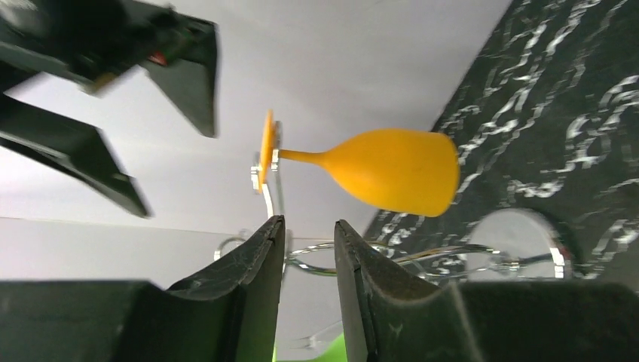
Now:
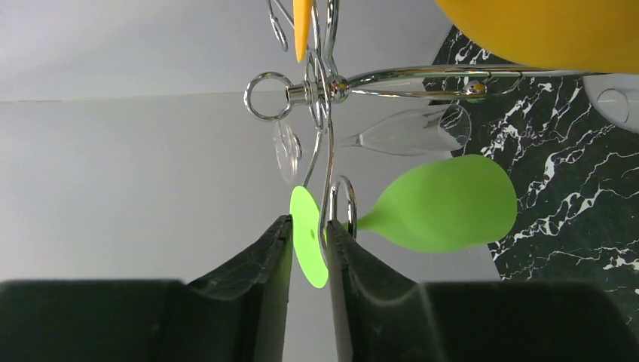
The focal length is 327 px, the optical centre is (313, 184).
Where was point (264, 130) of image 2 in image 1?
hidden
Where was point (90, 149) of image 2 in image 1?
[37, 270]
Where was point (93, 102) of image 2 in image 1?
[55, 223]
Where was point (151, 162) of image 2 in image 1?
hidden
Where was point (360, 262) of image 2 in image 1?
on the gripper
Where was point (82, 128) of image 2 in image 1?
[35, 248]
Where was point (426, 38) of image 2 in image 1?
[362, 209]
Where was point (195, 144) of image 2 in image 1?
[146, 276]
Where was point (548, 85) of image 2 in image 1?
[446, 271]
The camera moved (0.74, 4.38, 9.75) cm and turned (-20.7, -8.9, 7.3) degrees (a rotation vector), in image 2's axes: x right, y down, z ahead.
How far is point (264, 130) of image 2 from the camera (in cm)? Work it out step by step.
Same point in image 1: hidden, so can't triangulate
Depth ~ 62.5 cm
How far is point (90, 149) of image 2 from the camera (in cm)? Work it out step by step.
Same point in image 1: (37, 270)
Lens distortion: small
Corrected for the turn = (37, 270) rotated by (20.7, 8.9, -7.3) degrees = (127, 174)
Disparity in x = 127 - 90 = 37 px
Pixels from centre = 127 - 313 = -186 px
Depth = (focal length * move right - pixels from centre * move ahead) / disparity = (327 * 0.74 - (-186) * 9.75) / 37 = (241.98 - (-1813.5)) / 37 = 2055.48 / 37 = 55.6 cm
